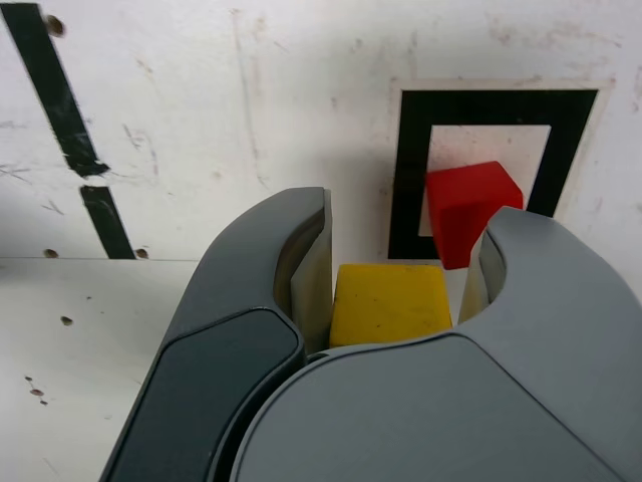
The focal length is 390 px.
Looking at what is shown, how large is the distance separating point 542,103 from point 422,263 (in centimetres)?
11.3

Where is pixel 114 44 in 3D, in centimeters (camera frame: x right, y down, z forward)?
(-9.9, -9.6, 19.0)

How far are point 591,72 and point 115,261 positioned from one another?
0.300m

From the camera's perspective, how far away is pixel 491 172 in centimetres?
20.5

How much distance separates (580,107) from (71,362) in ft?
1.352

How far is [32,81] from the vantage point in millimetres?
202

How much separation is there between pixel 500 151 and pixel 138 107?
0.196 meters

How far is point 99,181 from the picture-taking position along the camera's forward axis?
0.234 m

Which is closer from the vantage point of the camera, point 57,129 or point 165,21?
point 165,21

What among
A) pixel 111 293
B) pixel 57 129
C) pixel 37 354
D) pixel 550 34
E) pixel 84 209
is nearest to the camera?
pixel 550 34

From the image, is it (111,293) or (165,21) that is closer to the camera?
(165,21)

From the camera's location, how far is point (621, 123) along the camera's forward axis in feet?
0.655

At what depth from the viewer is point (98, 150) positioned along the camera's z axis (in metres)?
0.222

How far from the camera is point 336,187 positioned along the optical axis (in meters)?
0.229

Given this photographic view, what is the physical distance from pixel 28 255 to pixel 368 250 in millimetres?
234

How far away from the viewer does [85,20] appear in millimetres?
184

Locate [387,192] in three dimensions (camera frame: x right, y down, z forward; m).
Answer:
(0.041, -0.029, 0.229)

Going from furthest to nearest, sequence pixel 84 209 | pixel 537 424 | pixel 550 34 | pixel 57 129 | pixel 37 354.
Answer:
pixel 37 354
pixel 84 209
pixel 57 129
pixel 550 34
pixel 537 424

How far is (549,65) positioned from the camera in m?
0.186

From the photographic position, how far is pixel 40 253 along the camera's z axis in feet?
0.880

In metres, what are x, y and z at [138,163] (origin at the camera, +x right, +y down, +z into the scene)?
(-0.104, -0.046, 0.226)
